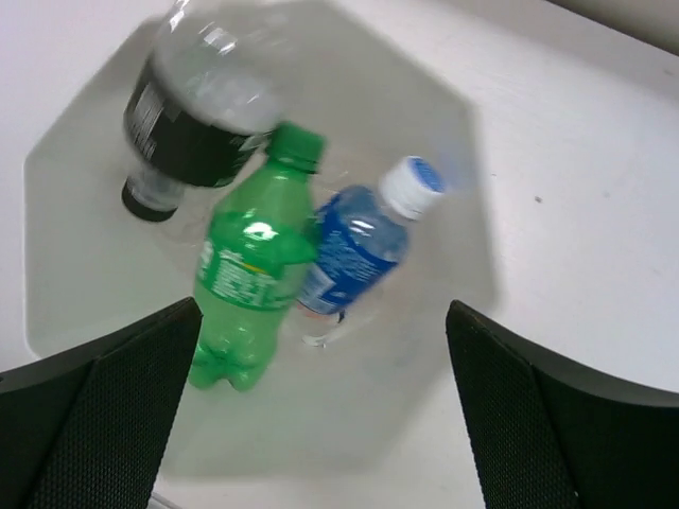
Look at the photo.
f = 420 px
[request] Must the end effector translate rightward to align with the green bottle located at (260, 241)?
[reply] nope
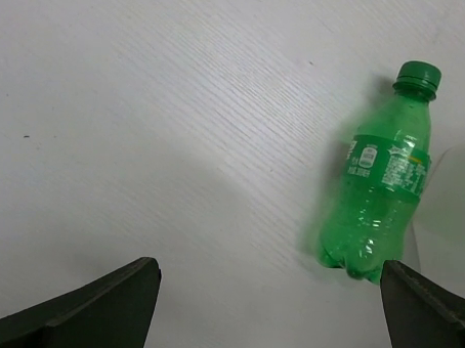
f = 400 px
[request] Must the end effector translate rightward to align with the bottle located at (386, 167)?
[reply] yep
